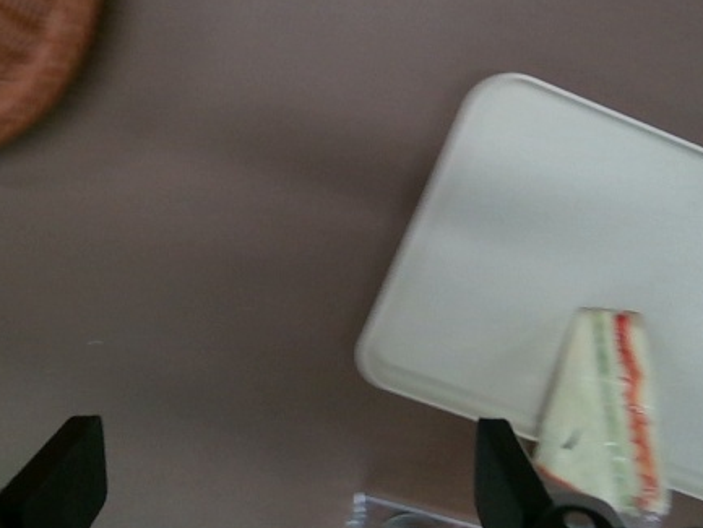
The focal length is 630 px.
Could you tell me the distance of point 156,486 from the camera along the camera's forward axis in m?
0.577

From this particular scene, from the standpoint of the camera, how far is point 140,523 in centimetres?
59.4

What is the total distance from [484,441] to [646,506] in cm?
34.8

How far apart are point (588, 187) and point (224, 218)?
0.270 m

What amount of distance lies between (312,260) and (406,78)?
0.154 metres

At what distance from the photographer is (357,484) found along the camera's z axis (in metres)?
0.569

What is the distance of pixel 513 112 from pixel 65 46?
11.72 inches

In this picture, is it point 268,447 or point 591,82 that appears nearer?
point 591,82

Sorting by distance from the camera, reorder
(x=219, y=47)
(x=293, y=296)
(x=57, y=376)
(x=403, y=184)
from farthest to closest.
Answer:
1. (x=57, y=376)
2. (x=293, y=296)
3. (x=403, y=184)
4. (x=219, y=47)

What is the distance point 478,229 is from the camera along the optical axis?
1.547 feet

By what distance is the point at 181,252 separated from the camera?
0.487m

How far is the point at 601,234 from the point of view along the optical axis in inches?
18.53

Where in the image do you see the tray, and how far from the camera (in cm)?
(630,264), 47.9 cm

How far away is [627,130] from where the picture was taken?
1.441ft

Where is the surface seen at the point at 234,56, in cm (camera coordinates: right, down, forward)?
(-8.1, -14.5, 42.8)

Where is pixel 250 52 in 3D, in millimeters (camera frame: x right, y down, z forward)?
(-70, -146, 427)

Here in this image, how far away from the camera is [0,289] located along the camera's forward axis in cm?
50.5

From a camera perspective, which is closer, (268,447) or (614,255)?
(614,255)
